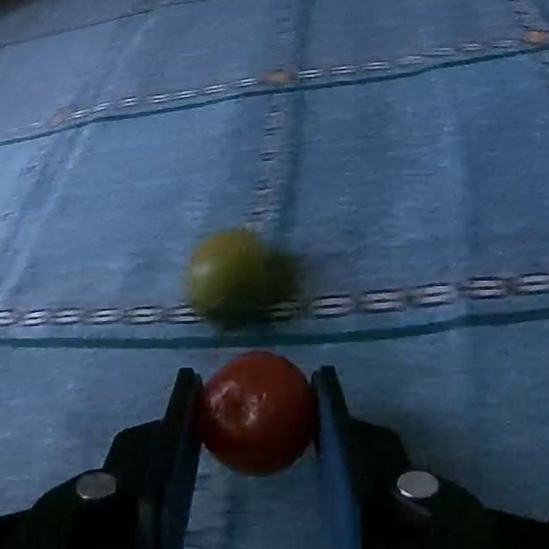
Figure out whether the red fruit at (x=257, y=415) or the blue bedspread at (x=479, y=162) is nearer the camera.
The red fruit
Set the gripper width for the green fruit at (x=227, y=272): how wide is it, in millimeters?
38 mm
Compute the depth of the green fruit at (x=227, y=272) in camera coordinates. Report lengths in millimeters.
160 mm
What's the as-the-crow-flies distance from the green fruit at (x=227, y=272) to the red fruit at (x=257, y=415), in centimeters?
6.1 cm
